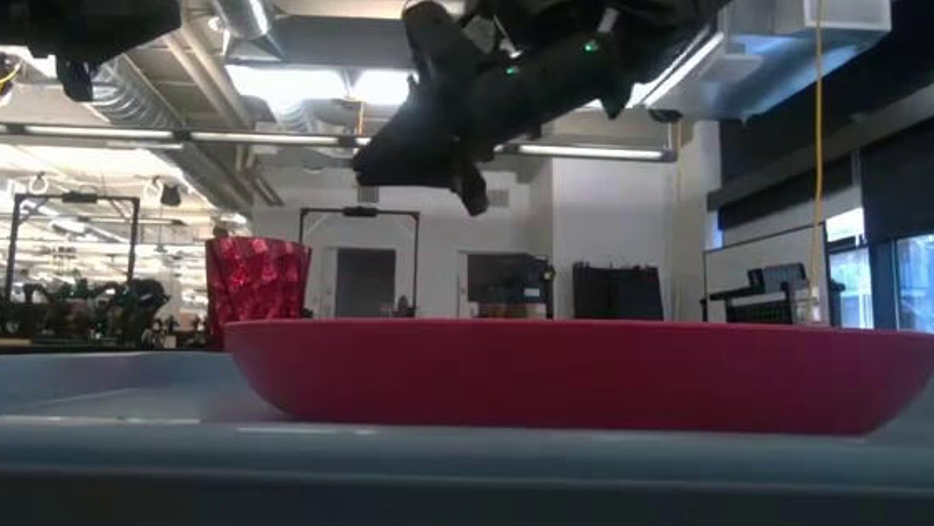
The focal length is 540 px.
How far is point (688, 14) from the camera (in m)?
0.39
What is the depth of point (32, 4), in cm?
36.9
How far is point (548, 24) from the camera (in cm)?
41.6
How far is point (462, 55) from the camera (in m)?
0.34
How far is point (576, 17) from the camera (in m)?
0.41
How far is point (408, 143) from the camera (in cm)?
39.6
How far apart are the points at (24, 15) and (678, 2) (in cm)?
44.7
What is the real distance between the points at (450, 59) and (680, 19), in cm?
17.8
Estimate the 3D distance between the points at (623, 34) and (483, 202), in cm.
16.3
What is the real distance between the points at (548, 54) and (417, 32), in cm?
11.2
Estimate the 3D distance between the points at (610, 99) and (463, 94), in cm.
13.4
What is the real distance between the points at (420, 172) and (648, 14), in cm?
19.5
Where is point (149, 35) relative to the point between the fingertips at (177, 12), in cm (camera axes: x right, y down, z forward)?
-2.2, 1.8, 0.0
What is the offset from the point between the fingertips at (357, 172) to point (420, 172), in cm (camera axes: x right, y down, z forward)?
5.0, 0.0, 0.2
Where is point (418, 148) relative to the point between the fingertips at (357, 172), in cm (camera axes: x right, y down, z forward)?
4.8, -1.1, -2.9
